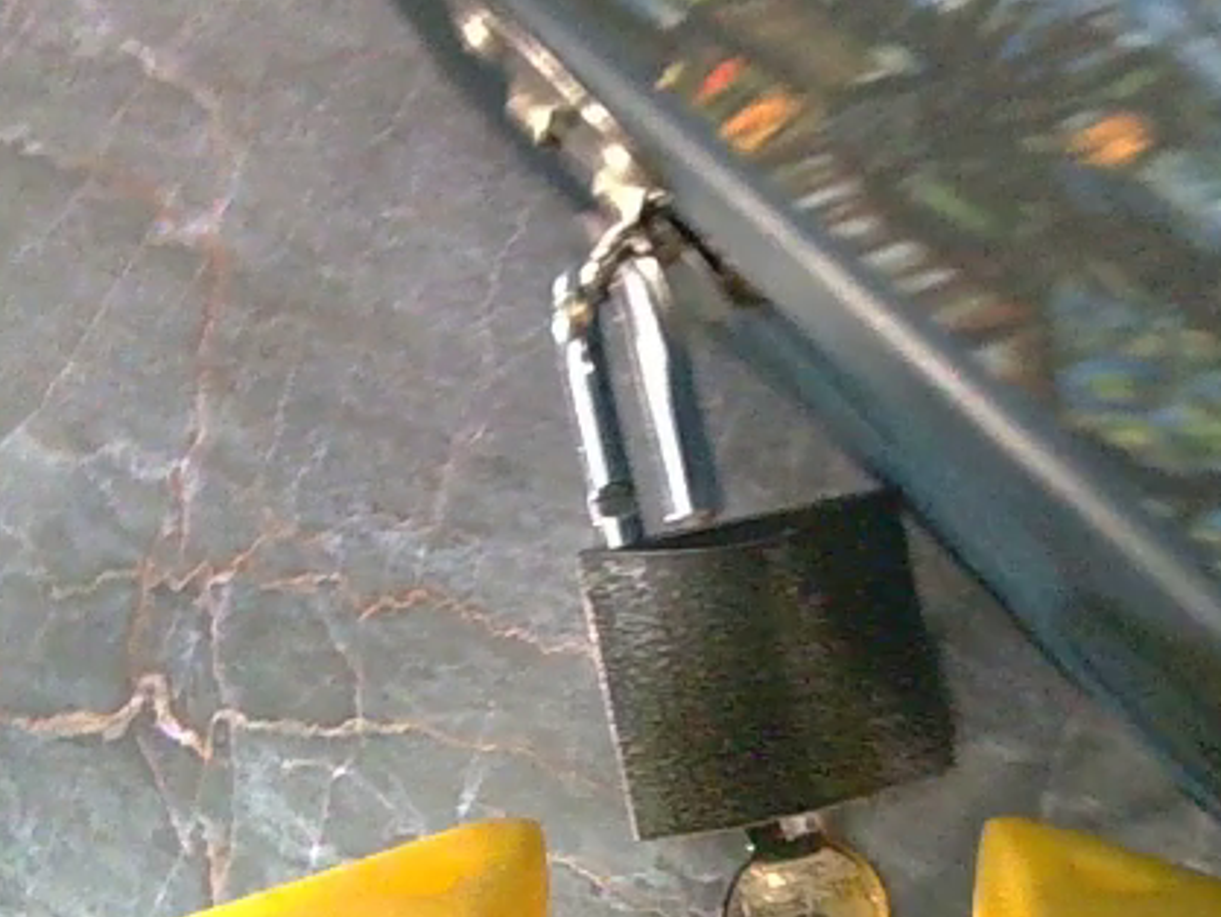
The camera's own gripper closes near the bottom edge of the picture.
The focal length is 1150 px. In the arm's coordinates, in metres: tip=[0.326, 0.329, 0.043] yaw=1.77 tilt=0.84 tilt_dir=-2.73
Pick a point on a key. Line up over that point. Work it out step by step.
Key: pixel (804, 912)
Going straight down, the gripper lands at: (822, 875)
Error right in the picture ≈ -0.003 m
Error up in the picture ≈ -0.003 m
Picture right, in the arm's axes = (cos(yaw), sin(yaw)) = (cos(1.77), sin(1.77)) = (-0.198, 0.980)
Picture up, in the arm's axes = (-sin(yaw), cos(yaw)) = (-0.980, -0.198)
Move = error right × picture right + error up × picture up = -0.003 × (-0.198, 0.980) + (-0.003) × (-0.980, -0.198) = (0.004, -0.002) m
Goal = tip + move = (0.326, 0.329) + (0.004, -0.002) = (0.330, 0.327) m
Distance to move = √(0.004² + (-0.002)²) = 0.004 m
Already lined up (within 0.02 m)? 0.004 < 0.02, so yes
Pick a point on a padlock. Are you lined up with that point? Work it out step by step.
Padlock: pixel (766, 661)
Going straight down, the gripper lands at: (822, 875)
Error right in the picture ≈ 0.000 m
Error up in the picture ≈ 0.018 m
Picture right, in the arm's axes = (cos(yaw), sin(yaw)) = (cos(1.77), sin(1.77)) = (-0.198, 0.980)
Picture up, in the arm's axes = (-sin(yaw), cos(yaw)) = (-0.980, -0.198)
Move = error right × picture right + error up × picture up = 0.000 × (-0.198, 0.980) + 0.018 × (-0.980, -0.198) = (-0.018, -0.004) m
Goal = tip + move = (0.326, 0.329) + (-0.018, -0.004) = (0.308, 0.325) m
Distance to move = √((-0.018)² + (-0.004)²) = 0.018 m
Lined up (within 0.02 m)? 0.018 < 0.02, so yes
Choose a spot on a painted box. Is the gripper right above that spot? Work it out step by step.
Painted box: pixel (1219, 197)
Going straight down, the gripper lands at: (822, 875)
Error right in the picture ≈ 0.032 m
Error up in the picture ≈ 0.028 m
Picture right, in the arm's axes = (cos(yaw), sin(yaw)) = (cos(1.77), sin(1.77)) = (-0.198, 0.980)
Picture up, in the arm's axes = (-sin(yaw), cos(yaw)) = (-0.980, -0.198)
Move = error right × picture right + error up × picture up = 0.032 × (-0.198, 0.980) + 0.028 × (-0.980, -0.198) = (-0.034, 0.026) m
Goal = tip + move = (0.326, 0.329) + (-0.034, 0.026) = (0.292, 0.355) m
Distance to move = √((-0.034)² + 0.026²) = 0.043 m
Lined up (within 0.02 m)? 0.043 ≥ 0.02, so no
